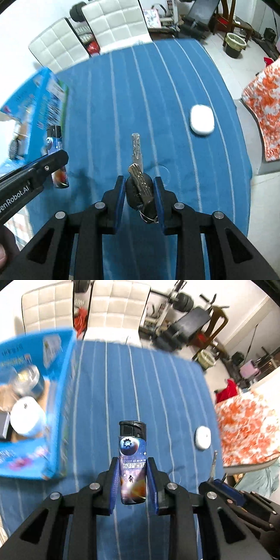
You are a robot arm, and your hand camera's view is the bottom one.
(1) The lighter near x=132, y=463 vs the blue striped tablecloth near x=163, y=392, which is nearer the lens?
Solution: The lighter.
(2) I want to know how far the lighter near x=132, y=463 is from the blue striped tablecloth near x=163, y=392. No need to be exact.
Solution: 26 centimeters.
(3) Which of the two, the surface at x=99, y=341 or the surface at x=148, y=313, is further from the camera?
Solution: The surface at x=148, y=313.
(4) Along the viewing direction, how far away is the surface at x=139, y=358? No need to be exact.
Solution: 36 centimeters.
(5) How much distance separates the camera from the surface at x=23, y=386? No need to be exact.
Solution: 17 centimeters.
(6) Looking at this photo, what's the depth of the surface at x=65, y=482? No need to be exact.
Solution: 20 centimeters.
